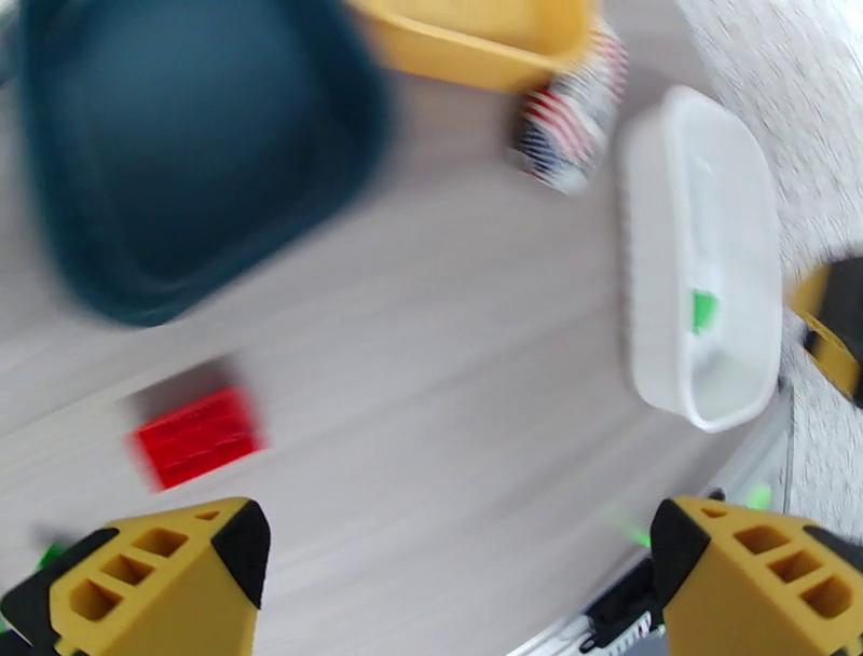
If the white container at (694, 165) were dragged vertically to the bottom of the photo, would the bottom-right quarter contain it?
yes
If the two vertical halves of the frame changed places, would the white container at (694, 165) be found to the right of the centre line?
no
